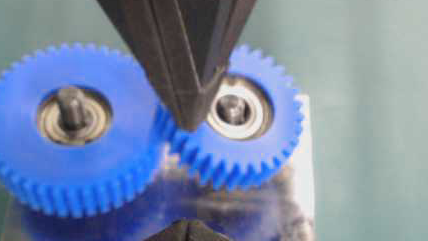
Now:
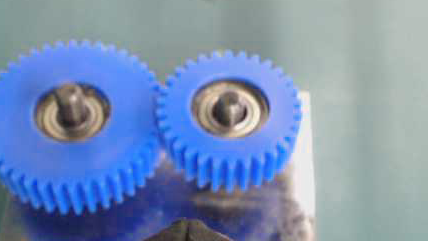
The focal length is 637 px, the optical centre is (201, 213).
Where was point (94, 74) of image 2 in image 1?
[95, 77]
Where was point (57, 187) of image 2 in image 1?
[58, 190]
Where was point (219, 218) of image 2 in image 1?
[220, 220]
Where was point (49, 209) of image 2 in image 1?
[49, 211]
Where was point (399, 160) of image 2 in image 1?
[398, 162]
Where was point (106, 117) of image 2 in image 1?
[108, 121]
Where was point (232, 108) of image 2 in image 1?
[232, 111]
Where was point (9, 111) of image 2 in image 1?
[10, 114]
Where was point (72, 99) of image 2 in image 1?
[73, 103]
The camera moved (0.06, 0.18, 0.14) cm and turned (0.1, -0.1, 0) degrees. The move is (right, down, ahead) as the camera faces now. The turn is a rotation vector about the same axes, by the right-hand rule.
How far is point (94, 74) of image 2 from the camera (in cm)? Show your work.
Same point in image 1: (95, 77)
Lens distortion: small
Corrected for the turn = (95, 77) rotated by (-0.1, 0.1, 0) degrees = (96, 78)
Disparity in y = 78 - 74 = 4 px, too small to triangulate
Depth by eye ≈ 27.0 cm
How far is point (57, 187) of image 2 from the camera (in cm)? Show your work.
Same point in image 1: (58, 190)
Lens distortion: small
Corrected for the turn = (58, 190) rotated by (-0.1, 0.1, 0) degrees = (59, 191)
Disparity in y = 191 - 187 = 4 px, too small to triangulate
Depth by eye ≈ 24.0 cm
